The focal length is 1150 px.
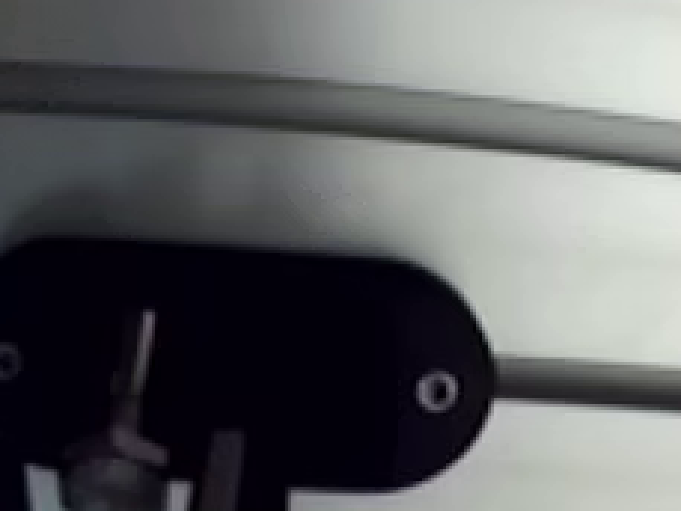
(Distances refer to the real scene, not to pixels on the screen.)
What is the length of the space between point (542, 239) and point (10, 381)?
105 mm

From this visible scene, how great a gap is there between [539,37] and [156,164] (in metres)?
0.075

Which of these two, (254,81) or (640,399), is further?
(640,399)

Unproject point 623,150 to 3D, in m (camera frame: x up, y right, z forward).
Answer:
(0.021, 0.055, 0.219)

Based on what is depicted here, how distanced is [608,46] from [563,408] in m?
0.073

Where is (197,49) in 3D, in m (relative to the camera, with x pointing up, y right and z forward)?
(0.038, -0.026, 0.204)

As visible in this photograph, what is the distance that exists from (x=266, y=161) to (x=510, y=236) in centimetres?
4.8

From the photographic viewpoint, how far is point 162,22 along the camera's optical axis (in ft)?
0.664

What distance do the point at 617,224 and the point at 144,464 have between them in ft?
0.339

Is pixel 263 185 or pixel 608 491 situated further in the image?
pixel 608 491

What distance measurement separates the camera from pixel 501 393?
0.228m

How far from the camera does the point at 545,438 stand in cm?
22.8

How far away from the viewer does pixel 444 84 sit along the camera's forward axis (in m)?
0.209

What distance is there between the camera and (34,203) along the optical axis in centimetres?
21.0

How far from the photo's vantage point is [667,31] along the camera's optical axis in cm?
20.8

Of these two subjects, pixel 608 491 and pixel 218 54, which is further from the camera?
pixel 608 491

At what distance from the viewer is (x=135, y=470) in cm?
16.9

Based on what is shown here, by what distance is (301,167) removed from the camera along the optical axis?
0.211m

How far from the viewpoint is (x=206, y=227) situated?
213mm

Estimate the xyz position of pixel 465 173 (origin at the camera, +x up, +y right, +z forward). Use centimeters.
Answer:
(1.5, 2.3, 21.3)

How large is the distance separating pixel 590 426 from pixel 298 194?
7.6cm
